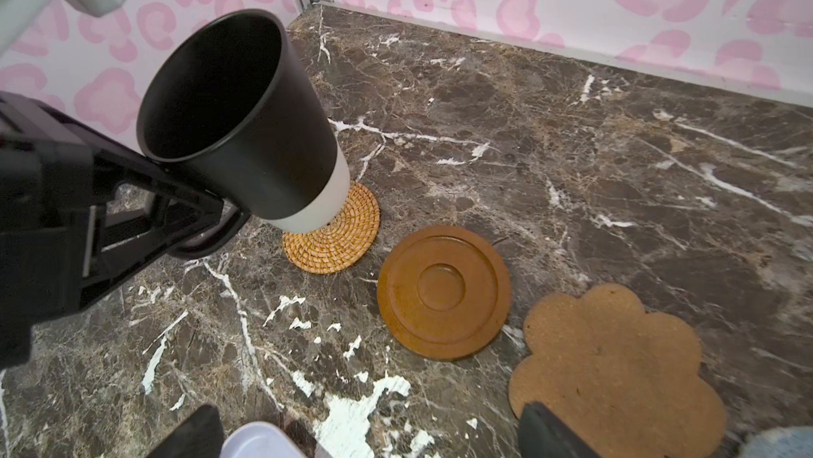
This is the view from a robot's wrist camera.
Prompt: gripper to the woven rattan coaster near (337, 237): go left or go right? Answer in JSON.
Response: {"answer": "left"}

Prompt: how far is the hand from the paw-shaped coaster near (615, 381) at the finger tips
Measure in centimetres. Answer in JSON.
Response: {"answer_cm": 21.4}

